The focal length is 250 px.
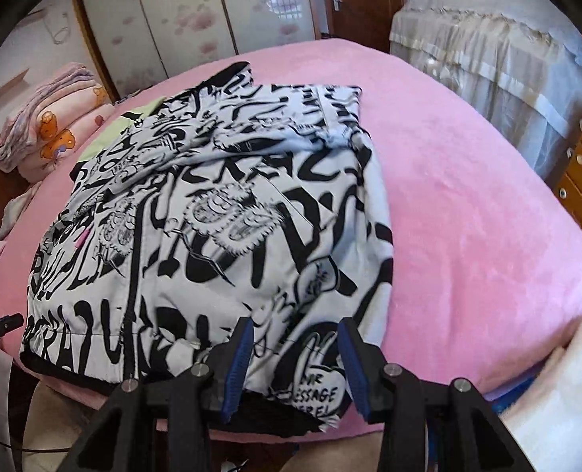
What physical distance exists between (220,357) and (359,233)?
0.144 metres

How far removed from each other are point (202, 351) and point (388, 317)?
5.28 inches

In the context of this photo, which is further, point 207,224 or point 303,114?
point 303,114

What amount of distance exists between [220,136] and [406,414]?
37.2 cm

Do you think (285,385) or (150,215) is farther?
(150,215)

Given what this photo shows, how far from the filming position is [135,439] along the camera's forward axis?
3.8cm

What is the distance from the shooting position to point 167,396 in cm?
6.0

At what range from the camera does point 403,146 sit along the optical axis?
266 mm

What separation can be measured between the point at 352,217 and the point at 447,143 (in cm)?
21.3

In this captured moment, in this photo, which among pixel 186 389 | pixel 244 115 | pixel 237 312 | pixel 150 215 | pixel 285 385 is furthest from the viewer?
pixel 244 115

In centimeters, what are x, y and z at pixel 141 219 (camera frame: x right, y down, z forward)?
(-16.1, -2.2, 23.0)

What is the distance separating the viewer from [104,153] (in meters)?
0.443

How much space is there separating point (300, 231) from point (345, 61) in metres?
0.688

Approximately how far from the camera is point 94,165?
42.0 centimetres

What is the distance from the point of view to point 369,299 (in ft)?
0.499

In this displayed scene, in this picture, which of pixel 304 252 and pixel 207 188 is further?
pixel 207 188

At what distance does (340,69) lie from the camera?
0.535 meters

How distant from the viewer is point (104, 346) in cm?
16.4

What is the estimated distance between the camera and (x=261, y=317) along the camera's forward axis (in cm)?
15.6

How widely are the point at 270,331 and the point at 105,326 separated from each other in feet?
0.557

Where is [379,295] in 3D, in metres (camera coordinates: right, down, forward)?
(0.057, 0.037, 0.146)

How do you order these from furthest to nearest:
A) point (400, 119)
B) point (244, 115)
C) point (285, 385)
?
point (244, 115), point (400, 119), point (285, 385)

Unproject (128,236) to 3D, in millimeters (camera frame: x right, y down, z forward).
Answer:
(-176, -4, 224)
